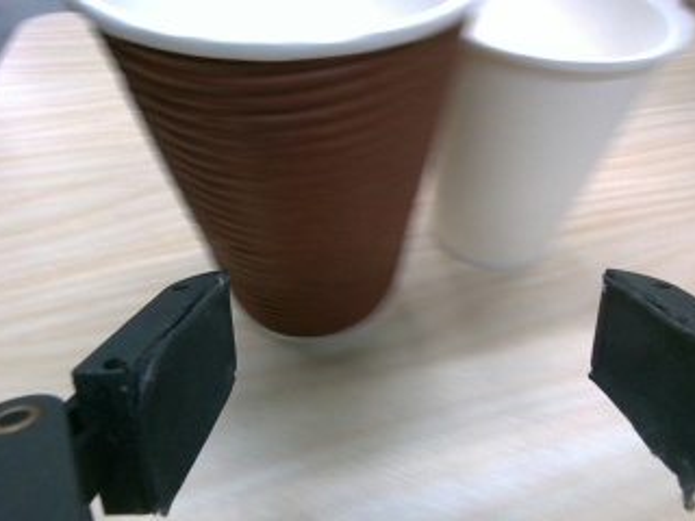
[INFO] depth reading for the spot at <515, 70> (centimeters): 12
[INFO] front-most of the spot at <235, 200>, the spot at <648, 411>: spot at <648, 411>
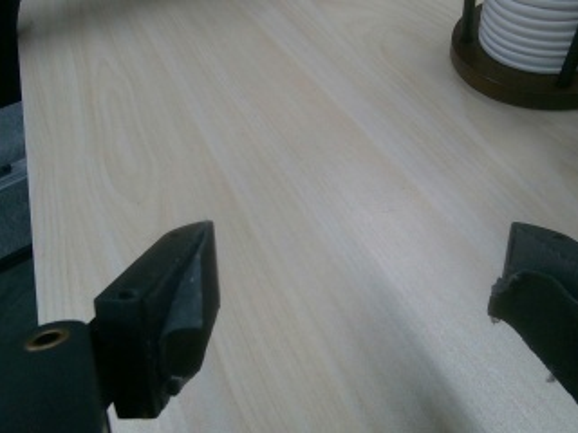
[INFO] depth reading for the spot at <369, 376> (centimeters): 15
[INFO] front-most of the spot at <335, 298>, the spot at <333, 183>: spot at <335, 298>
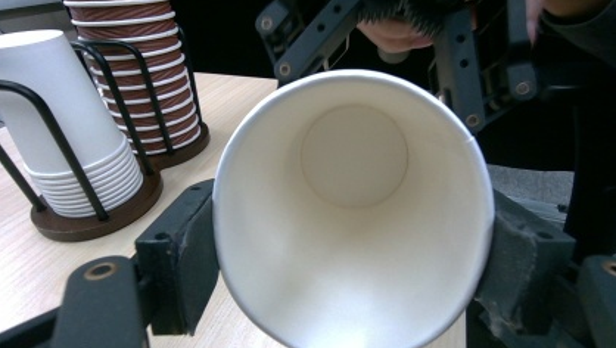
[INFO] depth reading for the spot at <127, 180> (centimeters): 28
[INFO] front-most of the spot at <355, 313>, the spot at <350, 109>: spot at <355, 313>
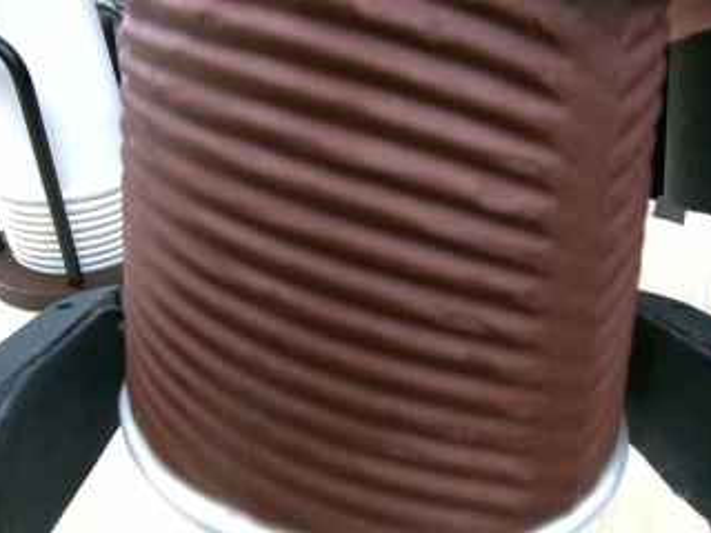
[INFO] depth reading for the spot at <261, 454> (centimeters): 5
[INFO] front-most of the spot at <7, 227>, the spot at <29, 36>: spot at <29, 36>
